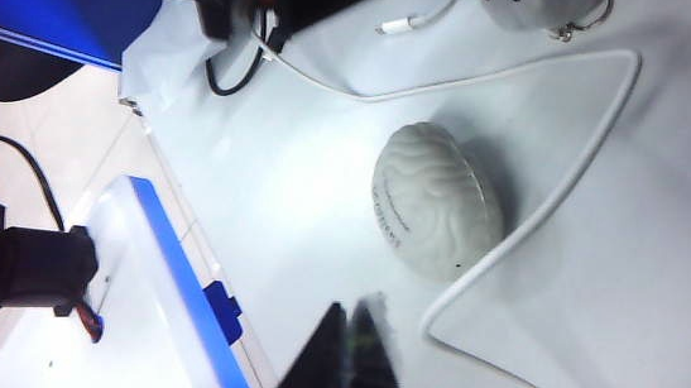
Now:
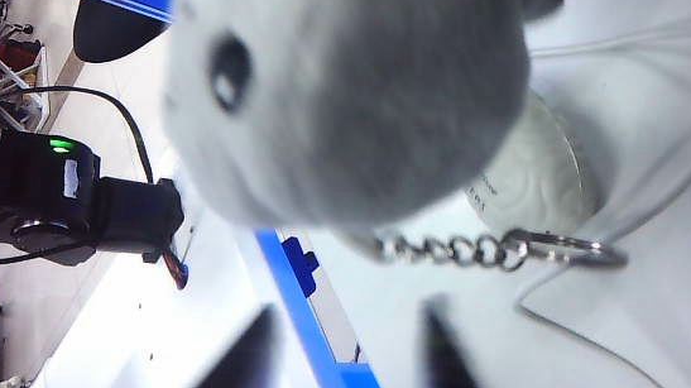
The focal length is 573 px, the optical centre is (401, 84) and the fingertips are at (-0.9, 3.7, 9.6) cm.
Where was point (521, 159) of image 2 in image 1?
[429, 196]
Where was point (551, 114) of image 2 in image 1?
[460, 151]
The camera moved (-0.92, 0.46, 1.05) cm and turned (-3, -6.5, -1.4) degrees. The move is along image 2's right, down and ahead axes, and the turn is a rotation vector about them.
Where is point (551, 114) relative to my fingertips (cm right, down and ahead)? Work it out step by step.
Same point in image 1: (460, 151)
Lens distortion: small
Corrected for the turn = (460, 151) rotated by (3, 6.5, 1.4) degrees = (525, 124)
Parallax in x = 525 - 551 = -26 px
Pixels from centre = 525 - 401 = 124 px
Depth = (focal length · move right - pixels from centre · move ahead) / parallax = (573 · (-0.92) - 124 · 1.05) / (-26) = (-527.16 - 130.2) / (-26) = -657.36 / (-26) = 25.3 cm
Right of the camera = (x - centre x) · depth / focal length = (551 - 401) · 25.3 / 573 = 6.6 cm
Down from the camera = (y - centre y) · depth / focal length = (114 - 84) · 25.3 / 573 = 1.3 cm
Offset = (right, down, depth) - fingertips = (6.6, 1.3, 25.3) - (-0.9, 3.7, 9.6) = (7.5, -2.4, 15.7) cm
Would closing now pinch that exact spot? no
